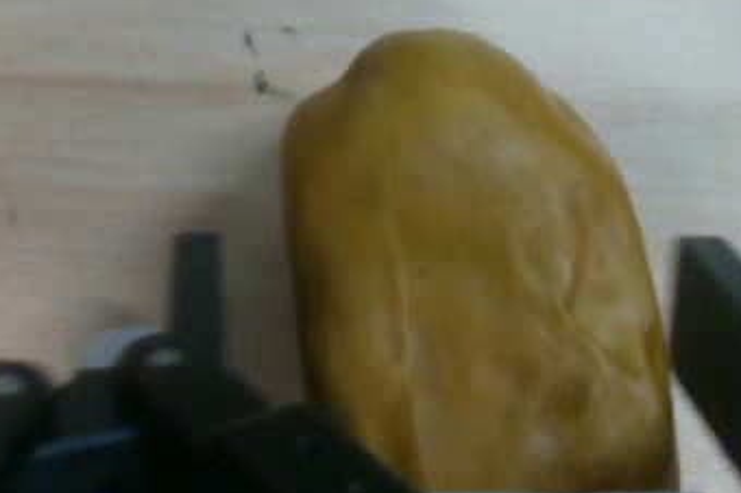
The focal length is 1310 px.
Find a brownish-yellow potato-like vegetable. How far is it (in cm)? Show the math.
Pixel: (480, 323)
Endpoints: (297, 288), (643, 247)
Size in the image = sqrt((643 - 297)^2 + (288 - 247)^2) = 348 px
Physical size: about 4.6 cm
Distance from the camera = focal length * physical size / size in the image = 1310 * 4.6 / 348 = 17.3 cm
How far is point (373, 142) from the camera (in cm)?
17.7
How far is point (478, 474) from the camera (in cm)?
16.5
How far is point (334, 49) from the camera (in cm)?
23.3
